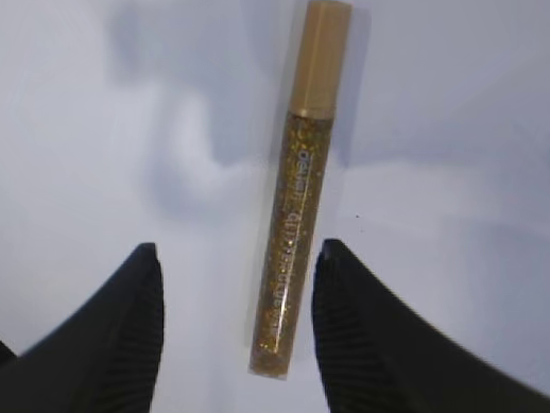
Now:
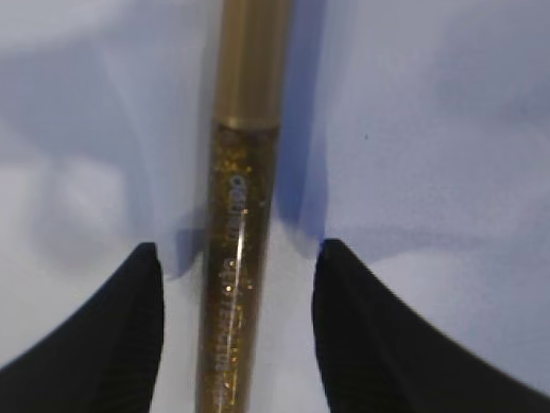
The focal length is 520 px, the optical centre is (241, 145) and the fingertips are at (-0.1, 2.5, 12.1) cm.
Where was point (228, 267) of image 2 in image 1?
[291, 220]
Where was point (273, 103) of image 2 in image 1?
[330, 103]
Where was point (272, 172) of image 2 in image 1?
[326, 151]
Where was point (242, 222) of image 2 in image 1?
[304, 185]
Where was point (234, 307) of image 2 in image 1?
[292, 252]
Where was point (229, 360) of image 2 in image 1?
[286, 297]
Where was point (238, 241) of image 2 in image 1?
[300, 200]
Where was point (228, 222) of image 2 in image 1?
[294, 185]
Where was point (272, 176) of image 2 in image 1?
[326, 154]
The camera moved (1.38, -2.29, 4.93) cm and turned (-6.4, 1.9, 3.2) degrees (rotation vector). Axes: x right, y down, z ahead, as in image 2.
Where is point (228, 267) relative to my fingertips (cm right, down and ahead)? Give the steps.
In image 1: (291, 220)
Lens distortion: small
Corrected for the turn = (291, 220) rotated by (6.4, -1.9, -3.2) degrees = (276, 159)
Shift in y = 159 − 267 = -108 px
Pixels from centre = 159 − 145 = 14 px
Depth = (focal length × move down − pixels from centre × move ahead) ÷ shift = (520 × (-2.29) − 14 × 4.93) ÷ (-108) = (-1190.8 − 69.02) ÷ (-108) = -1259.82 ÷ (-108) = 11.7 cm
Right of the camera = (x − centre x) × depth ÷ focal length = (228 − 241) × 11.7 ÷ 520 = -0.3 cm
Down from the camera = (y − centre y) × depth ÷ focal length = (267 − 145) × 11.7 ÷ 520 = 2.7 cm
Offset = (right, down, depth) − fingertips = (-0.3, 2.7, 11.7) − (-0.1, 2.5, 12.1) = (-0.2, 0.2, -0.4) cm
Would the fingertips close on that exact spot? yes
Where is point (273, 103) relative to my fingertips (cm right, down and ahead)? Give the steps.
In image 1: (330, 103)
Lens distortion: small
Corrected for the turn = (330, 103) rotated by (6.4, -1.9, -3.2) degrees = (309, 40)
Shift in y = 40 − 103 = -63 px
Pixels from centre = 40 − 145 = -105 px
Depth = (focal length × move down − pixels from centre × move ahead) ÷ shift = (520 × (-2.29) − (-105) × 4.93) ÷ (-63) = (-1190.8 − (-517.65)) ÷ (-63) = -673.15 ÷ (-63) = 10.7 cm
Right of the camera = (x − centre x) × depth ÷ focal length = (273 − 241) × 10.7 ÷ 520 = 0.7 cm
Down from the camera = (y − centre y) × depth ÷ focal length = (103 − 145) × 10.7 ÷ 520 = -0.9 cm
Offset = (right, down, depth) − fingertips = (0.7, -0.9, 10.7) − (-0.1, 2.5, 12.1) = (0.8, -3.4, -1.4) cm
Would the fingertips close on that exact spot? no
